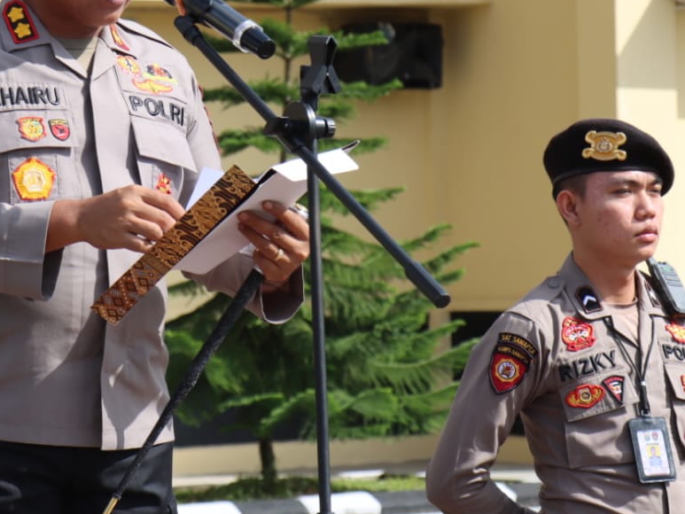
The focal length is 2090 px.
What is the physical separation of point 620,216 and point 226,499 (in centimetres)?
892

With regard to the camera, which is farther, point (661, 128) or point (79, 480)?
point (661, 128)

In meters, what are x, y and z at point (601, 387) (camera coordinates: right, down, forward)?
(0.55, 0.28, 4.51)

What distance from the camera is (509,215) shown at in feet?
51.3

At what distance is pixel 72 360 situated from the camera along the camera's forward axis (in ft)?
12.3

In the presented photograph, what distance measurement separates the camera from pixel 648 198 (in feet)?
15.2

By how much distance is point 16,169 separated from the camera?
12.4ft

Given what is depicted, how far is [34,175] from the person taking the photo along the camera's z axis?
149 inches

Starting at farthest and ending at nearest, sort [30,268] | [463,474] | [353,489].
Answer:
1. [353,489]
2. [463,474]
3. [30,268]

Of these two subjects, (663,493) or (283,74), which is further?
(283,74)

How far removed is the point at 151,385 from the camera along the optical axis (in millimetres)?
3836

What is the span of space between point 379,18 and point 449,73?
798mm

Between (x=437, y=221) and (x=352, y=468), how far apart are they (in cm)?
202

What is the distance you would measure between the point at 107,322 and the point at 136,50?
1.99 ft

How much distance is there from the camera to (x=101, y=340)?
3.80m

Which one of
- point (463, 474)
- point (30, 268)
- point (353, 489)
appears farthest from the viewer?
point (353, 489)

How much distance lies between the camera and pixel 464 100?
1596 centimetres

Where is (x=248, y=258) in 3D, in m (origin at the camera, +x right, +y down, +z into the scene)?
(-0.18, 0.00, 3.96)

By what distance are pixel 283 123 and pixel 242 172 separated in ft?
0.88

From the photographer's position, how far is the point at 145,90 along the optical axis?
13.1 ft

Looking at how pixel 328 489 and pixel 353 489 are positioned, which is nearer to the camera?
pixel 328 489

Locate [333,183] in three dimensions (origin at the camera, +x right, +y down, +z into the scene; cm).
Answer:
(-2, -13, 360)

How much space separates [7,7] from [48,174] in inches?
14.6
